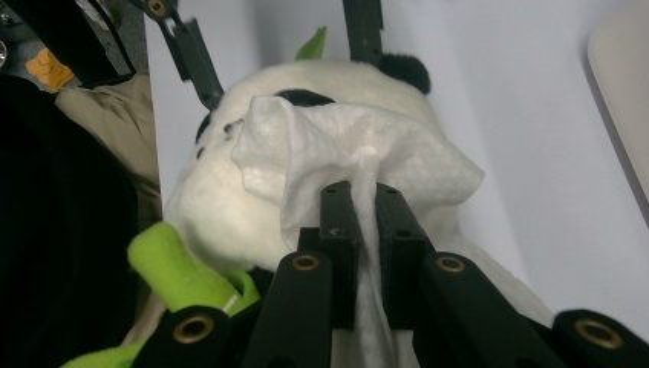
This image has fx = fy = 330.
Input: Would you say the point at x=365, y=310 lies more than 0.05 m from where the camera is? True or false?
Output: True.
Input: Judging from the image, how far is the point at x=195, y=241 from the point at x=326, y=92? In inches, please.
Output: Approx. 3.1 in.
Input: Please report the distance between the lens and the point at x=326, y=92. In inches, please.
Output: Approx. 5.6 in.
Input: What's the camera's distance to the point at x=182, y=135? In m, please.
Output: Approx. 0.236 m.
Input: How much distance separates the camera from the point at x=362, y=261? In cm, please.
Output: Approx. 8.4 cm.
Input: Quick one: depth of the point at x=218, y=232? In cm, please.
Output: Approx. 10.3 cm.
